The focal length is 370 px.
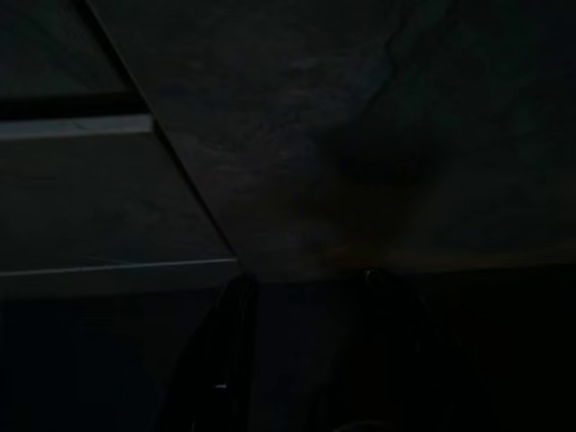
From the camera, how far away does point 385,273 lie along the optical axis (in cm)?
10.7
